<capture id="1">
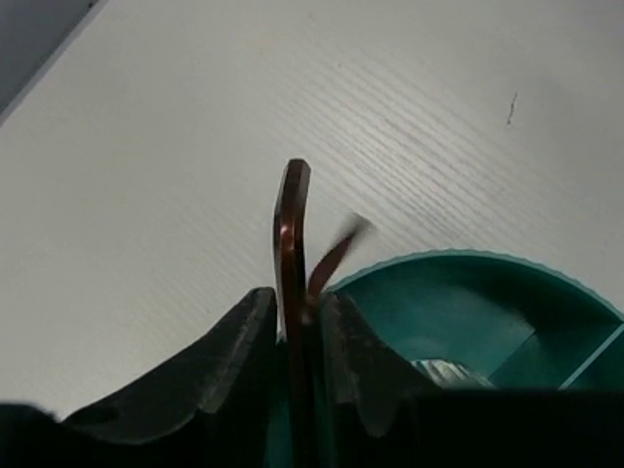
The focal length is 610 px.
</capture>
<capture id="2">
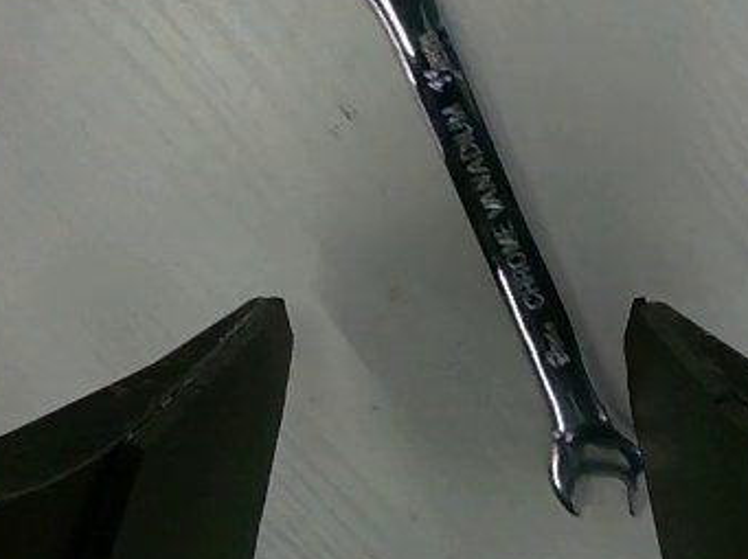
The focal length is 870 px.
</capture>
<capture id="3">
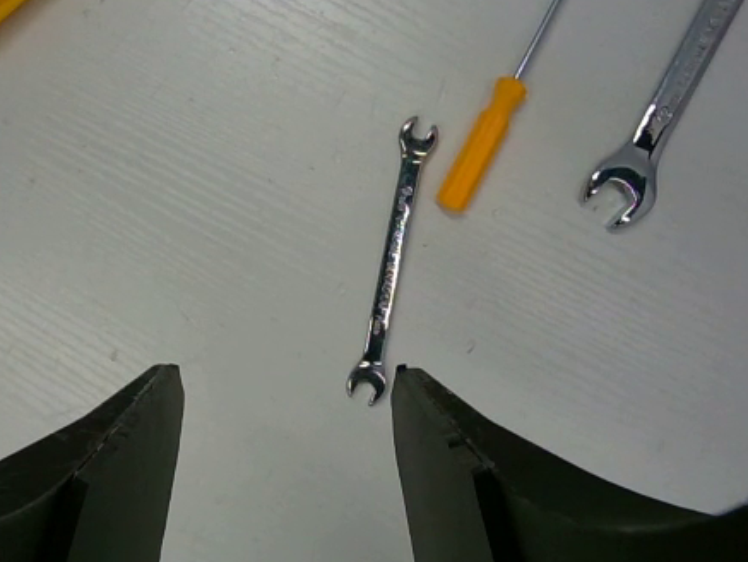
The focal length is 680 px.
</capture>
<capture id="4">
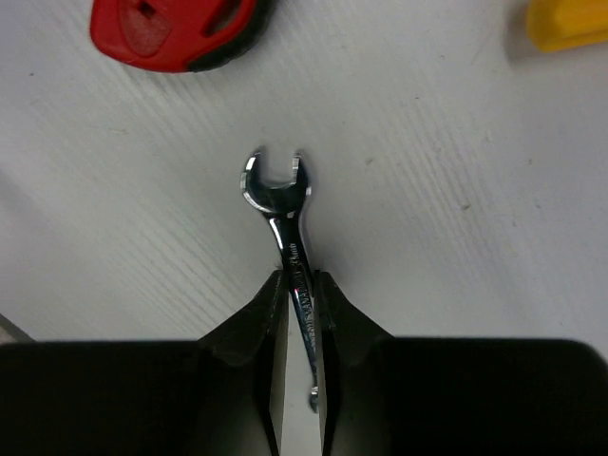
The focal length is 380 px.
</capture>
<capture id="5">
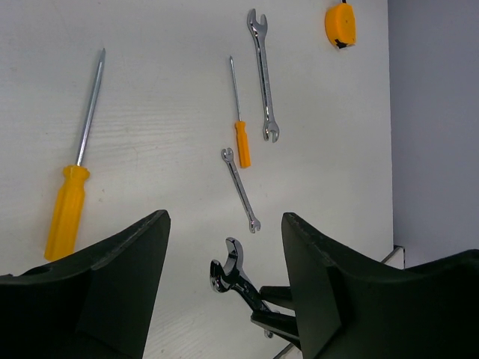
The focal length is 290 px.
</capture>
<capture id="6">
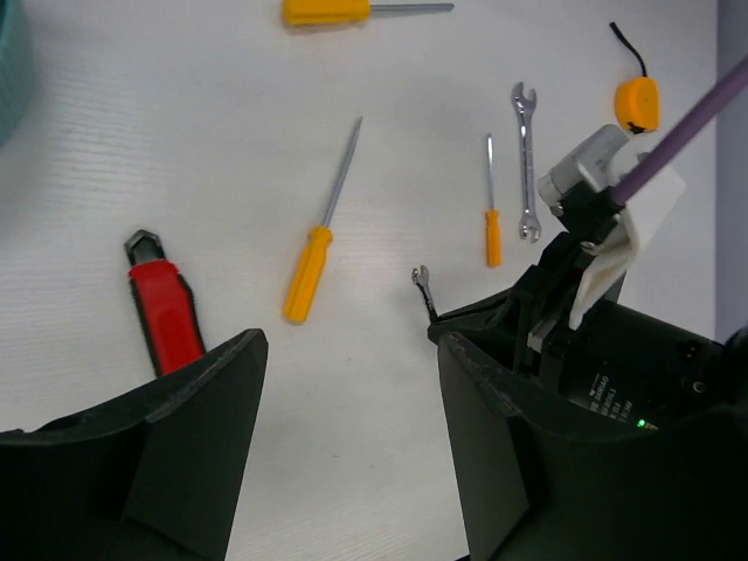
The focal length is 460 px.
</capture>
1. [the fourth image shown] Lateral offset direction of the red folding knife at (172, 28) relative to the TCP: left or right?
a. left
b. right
a. left
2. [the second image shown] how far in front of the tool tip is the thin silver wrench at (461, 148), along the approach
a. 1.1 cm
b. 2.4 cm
b. 2.4 cm
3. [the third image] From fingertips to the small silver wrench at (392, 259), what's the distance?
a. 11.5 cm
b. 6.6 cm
a. 11.5 cm
